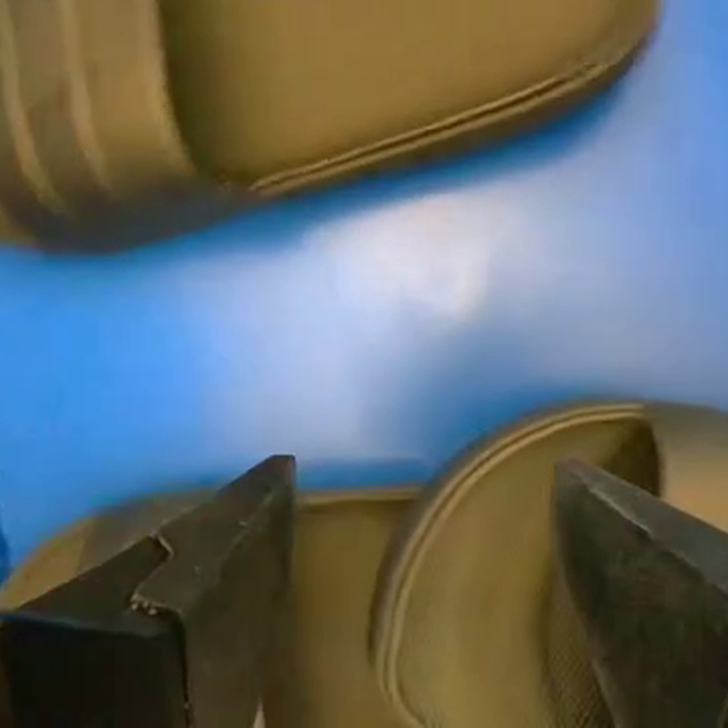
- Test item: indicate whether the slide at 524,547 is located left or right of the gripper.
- right
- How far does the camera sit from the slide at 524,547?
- 17.6cm
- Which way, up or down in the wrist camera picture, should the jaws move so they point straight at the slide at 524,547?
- down
